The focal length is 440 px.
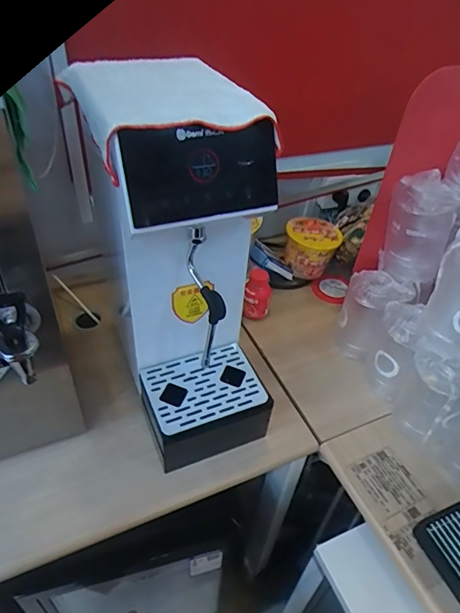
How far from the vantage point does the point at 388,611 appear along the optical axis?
0.617m

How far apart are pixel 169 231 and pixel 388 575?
22.97 inches

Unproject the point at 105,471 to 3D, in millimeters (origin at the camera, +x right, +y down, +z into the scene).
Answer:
(-196, 261, 690)

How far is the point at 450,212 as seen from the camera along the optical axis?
2.505 ft

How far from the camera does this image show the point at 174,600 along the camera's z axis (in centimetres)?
119.3

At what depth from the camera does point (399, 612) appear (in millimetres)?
614

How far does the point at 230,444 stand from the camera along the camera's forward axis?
0.721 m

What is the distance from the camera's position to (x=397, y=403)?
782mm

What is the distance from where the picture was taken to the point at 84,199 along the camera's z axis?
0.874m

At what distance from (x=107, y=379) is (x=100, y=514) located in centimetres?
25.3

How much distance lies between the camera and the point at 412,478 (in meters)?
0.702

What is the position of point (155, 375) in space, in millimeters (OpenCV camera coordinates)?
(-118, 110, 695)

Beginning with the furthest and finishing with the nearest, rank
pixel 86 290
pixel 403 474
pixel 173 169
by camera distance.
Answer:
pixel 86 290 → pixel 403 474 → pixel 173 169

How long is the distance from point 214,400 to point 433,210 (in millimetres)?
492

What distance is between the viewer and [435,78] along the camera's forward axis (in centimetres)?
71.7

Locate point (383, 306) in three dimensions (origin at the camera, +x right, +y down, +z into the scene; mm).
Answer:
(280, 1, 795)

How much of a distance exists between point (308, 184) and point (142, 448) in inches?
29.84

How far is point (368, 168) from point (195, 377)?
78.9 centimetres

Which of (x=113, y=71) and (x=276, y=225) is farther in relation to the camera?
(x=276, y=225)

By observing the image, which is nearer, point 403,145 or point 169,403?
point 169,403

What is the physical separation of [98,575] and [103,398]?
0.991 feet

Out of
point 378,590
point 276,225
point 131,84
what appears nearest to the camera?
point 131,84
